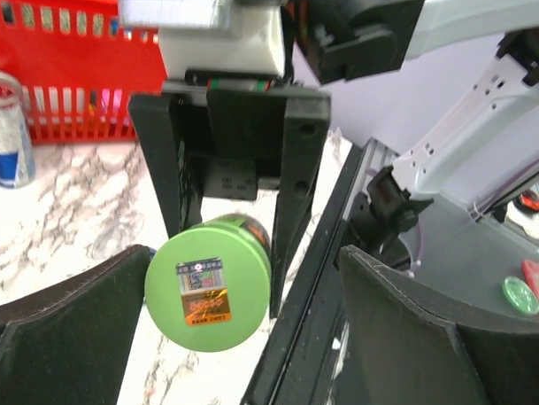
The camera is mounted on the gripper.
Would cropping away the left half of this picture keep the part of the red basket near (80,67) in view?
no

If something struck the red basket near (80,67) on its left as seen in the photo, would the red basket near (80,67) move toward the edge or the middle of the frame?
the middle

